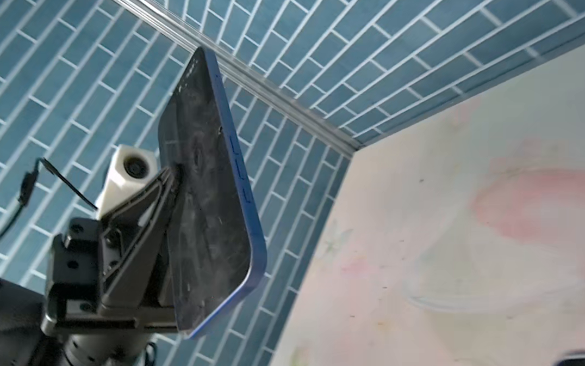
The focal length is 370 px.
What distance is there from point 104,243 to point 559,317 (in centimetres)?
34.4

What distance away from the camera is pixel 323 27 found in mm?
620

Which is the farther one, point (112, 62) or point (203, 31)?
point (203, 31)

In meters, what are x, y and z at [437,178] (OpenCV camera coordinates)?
(0.203, -0.005, 0.535)

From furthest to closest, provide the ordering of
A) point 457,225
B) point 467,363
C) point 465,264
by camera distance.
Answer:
point 457,225 > point 465,264 > point 467,363

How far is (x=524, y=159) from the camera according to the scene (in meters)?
0.417

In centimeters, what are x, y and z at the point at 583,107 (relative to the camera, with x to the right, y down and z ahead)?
(29.0, -7.2, 38.8)

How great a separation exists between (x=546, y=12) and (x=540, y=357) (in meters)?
0.364

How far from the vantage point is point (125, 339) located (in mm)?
216

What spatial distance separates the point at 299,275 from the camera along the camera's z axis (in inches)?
31.73

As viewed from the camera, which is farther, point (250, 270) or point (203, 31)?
point (203, 31)

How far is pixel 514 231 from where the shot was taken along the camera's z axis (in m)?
0.383

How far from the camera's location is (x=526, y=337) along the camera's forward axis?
1.053 ft

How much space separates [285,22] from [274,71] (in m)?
0.151

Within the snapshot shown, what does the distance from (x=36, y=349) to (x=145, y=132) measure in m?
0.549

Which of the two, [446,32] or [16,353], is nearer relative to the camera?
[16,353]

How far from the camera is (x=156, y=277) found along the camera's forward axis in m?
0.209

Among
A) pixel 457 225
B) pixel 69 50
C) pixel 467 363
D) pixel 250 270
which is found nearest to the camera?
pixel 250 270

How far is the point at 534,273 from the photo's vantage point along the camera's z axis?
0.343 metres

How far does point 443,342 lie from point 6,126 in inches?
29.92

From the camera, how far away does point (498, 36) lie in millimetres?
504

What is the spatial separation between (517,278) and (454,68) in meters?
0.337

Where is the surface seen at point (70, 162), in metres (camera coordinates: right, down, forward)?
(-0.419, -0.036, 0.667)
